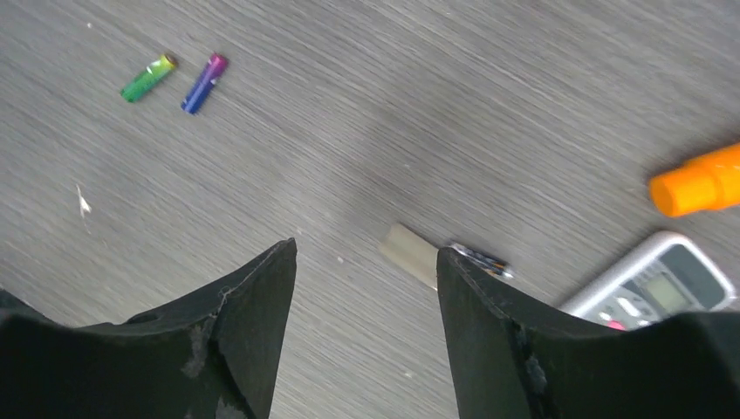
After flipping this image so left swaps with right, is the green battery @ (162, 65) on the left or right?
Options: left | right
right
Pushed sideways the long way to the frame's border, which border does the green battery @ (162, 65) hit, left or right?
Options: right | left
right
If the gripper slid straight sideways into the purple battery @ (216, 65), which side of the purple battery @ (216, 65), as the camera sees it, would take the hit, left or right?
Options: left | right
right
Is the purple battery @ (216, 65)'s pixel x-coordinate greater than half the image width?
Options: no | yes
no
